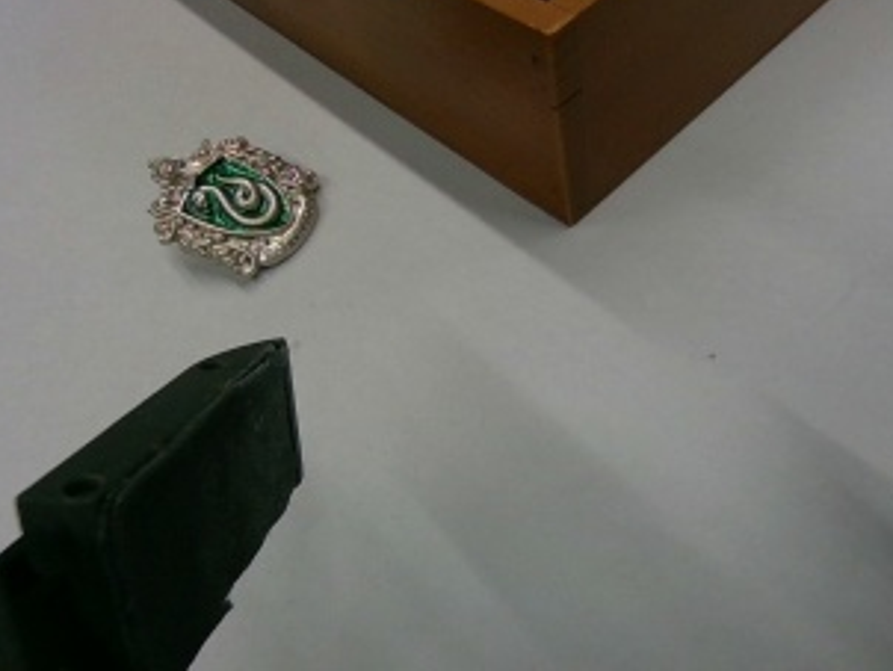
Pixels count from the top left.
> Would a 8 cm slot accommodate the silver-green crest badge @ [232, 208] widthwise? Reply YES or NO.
YES.
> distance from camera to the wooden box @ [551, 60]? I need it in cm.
10.8 cm.
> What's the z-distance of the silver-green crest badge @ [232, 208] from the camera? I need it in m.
0.149 m.
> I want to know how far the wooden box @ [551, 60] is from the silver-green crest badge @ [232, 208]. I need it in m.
0.086 m.
